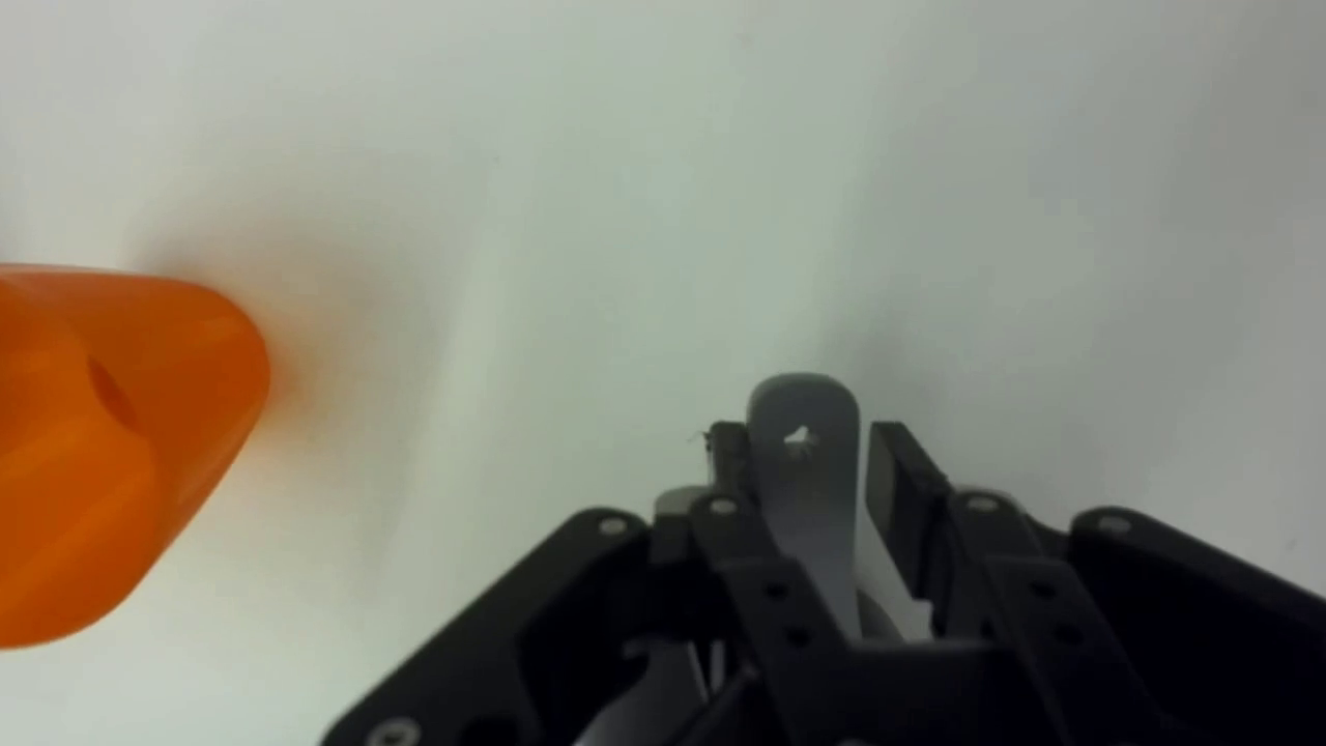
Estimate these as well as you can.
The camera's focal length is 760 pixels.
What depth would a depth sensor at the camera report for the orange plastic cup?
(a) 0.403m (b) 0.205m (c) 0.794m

b

